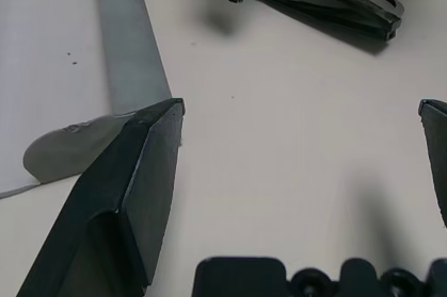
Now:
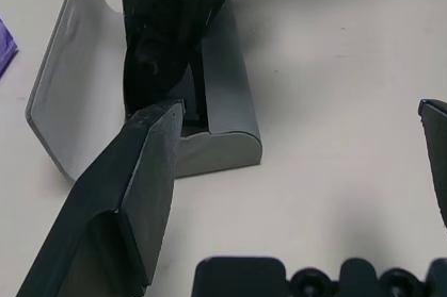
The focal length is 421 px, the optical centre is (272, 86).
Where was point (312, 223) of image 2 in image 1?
[242, 201]
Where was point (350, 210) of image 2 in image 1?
[282, 182]
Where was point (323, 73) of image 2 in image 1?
[243, 43]
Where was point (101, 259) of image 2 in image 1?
on the gripper
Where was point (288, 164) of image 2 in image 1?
[212, 141]
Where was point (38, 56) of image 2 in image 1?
out of view
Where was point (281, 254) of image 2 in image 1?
[210, 240]
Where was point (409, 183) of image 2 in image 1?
[341, 146]
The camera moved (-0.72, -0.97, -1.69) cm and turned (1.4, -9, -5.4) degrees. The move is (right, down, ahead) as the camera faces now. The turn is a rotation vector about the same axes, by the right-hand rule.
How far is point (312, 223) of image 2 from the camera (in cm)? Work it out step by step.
Same point in image 1: (242, 201)
Lens distortion: small
Corrected for the turn = (242, 201) rotated by (-1.4, 9, 5.4) degrees = (297, 212)
Disparity in x = 297 - 312 = -15 px
Pixels from centre = 297 - 272 = 25 px
Depth = (focal length · move right - pixels from centre · move ahead) / disparity = (421 · (-0.72) - 25 · (-1.69)) / (-15) = (-303.12 - (-42.25)) / (-15) = -260.87 / (-15) = 17.4 cm
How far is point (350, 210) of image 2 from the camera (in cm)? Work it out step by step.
Same point in image 1: (282, 182)
Lens distortion: small
Corrected for the turn = (282, 182) rotated by (-1.4, 9, 5.4) degrees = (339, 198)
Disparity in y = 198 - 210 = -12 px
Pixels from centre = 198 - 86 = 112 px
Depth = (focal length · move down - pixels from centre · move ahead) / disparity = (421 · (-0.97) - 112 · (-1.69)) / (-12) = (-408.37 - (-189.28)) / (-12) = -219.09 / (-12) = 18.3 cm
